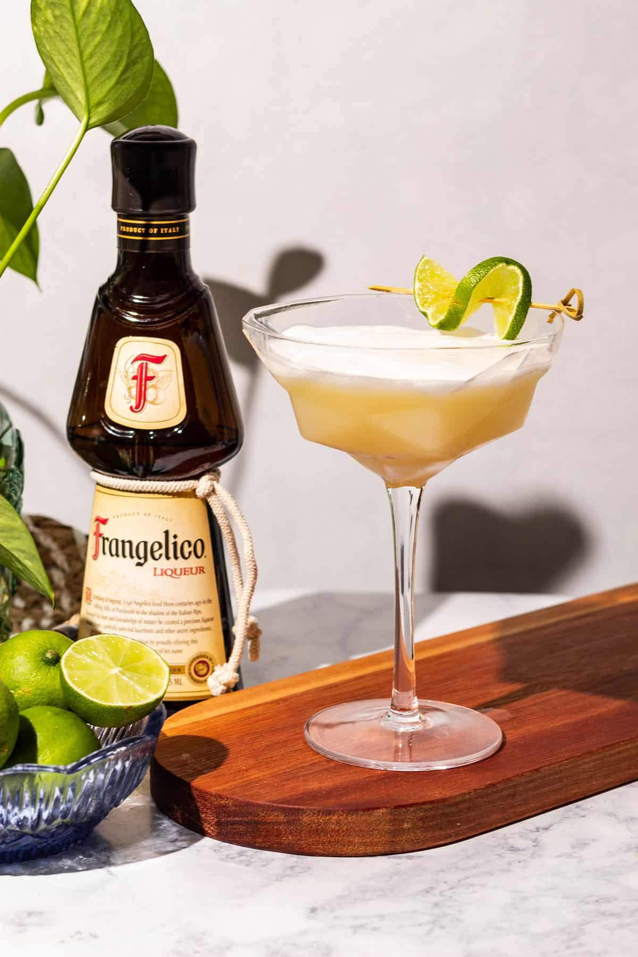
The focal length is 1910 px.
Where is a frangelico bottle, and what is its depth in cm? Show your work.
Location: (158, 423)
Endpoints: (148, 126), (167, 701)
Apparent size = sqrt((167 - 148)^2 + (701 - 126)^2) = 575 px
Physical size ≈ 26.3 cm
Distance from the camera = focal length * physical size / apparent size = 1910 * 26.3 / 575 = 87.4 cm
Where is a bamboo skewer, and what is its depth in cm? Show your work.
Location: (532, 305)
Endpoints: (368, 288), (582, 307)
Apparent size = sqrt((582 - 368)^2 + (307 - 288)^2) = 215 px
Physical size ≈ 8.8 cm
Distance from the camera = focal length * physical size / apparent size = 1910 * 8.8 / 215 = 78.2 cm
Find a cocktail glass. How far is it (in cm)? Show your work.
Location: (404, 442)
Endpoints: (393, 296), (412, 767)
Apparent size = sqrt((412 - 393)^2 + (767 - 296)^2) = 471 px
Physical size ≈ 19.2 cm
Distance from the camera = focal length * physical size / apparent size = 1910 * 19.2 / 471 = 77.9 cm
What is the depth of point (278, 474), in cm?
112.6
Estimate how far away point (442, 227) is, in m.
1.089
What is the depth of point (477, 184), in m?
1.084
